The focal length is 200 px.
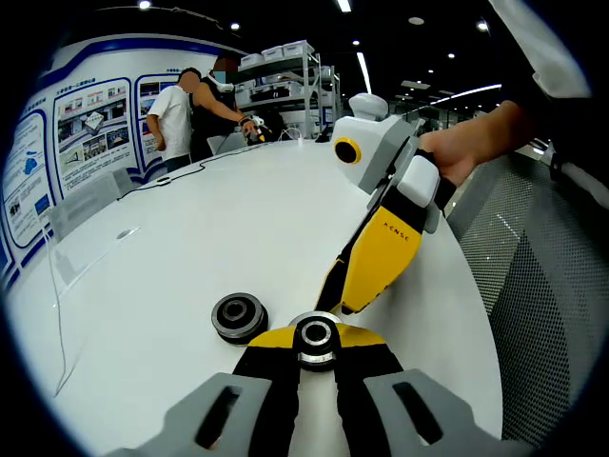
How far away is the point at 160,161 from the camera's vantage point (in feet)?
5.423

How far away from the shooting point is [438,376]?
0.092 m

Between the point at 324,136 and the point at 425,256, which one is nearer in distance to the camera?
the point at 425,256

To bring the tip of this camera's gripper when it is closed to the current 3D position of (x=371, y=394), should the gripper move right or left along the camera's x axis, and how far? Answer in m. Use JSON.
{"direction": "right", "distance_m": 0.016}

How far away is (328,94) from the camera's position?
2788 millimetres

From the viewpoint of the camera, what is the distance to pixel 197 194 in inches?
17.52

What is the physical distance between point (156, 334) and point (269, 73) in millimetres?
2995

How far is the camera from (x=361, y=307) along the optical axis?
0.089m

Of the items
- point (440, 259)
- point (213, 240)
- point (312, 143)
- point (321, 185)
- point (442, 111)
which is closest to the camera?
point (440, 259)

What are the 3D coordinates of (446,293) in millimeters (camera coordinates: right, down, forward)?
(130, 58, 156)

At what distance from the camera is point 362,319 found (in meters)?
0.146

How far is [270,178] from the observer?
50.0 centimetres

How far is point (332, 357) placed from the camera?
0.103 metres

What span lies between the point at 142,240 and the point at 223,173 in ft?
1.354

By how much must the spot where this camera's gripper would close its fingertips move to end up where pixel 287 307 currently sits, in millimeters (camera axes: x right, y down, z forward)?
(-24, 3, 46)

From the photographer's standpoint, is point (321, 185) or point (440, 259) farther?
point (321, 185)

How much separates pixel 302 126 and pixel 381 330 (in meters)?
2.800

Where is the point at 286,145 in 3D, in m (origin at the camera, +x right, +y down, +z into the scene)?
(-0.153, -0.543, 1.154)

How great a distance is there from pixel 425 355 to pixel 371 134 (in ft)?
0.573

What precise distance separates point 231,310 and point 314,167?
52.4 centimetres

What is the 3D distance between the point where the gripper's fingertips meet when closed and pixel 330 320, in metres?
0.013

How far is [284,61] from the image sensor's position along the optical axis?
1649 mm

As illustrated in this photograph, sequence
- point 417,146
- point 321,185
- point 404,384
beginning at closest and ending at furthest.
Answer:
point 404,384 → point 417,146 → point 321,185

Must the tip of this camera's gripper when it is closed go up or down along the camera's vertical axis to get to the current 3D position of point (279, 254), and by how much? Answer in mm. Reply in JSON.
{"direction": "up", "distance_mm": 35}

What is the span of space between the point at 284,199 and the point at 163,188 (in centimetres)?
52.1

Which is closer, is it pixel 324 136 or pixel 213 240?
pixel 213 240

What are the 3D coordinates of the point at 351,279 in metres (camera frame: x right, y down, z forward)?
(0.019, 0.022, 0.095)
